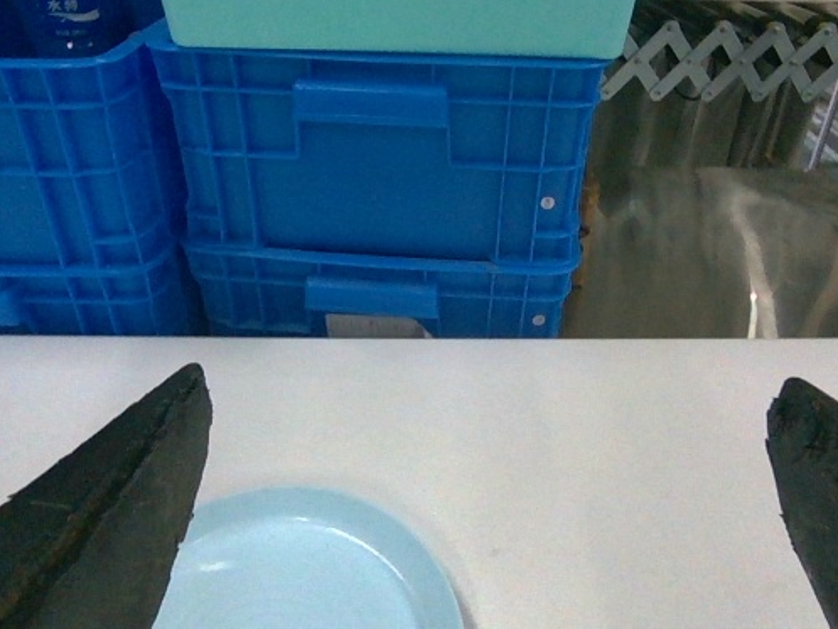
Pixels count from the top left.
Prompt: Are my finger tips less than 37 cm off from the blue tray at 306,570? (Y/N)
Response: Y

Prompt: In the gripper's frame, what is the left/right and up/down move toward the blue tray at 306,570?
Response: 7.4 cm to the left, 25.0 cm down

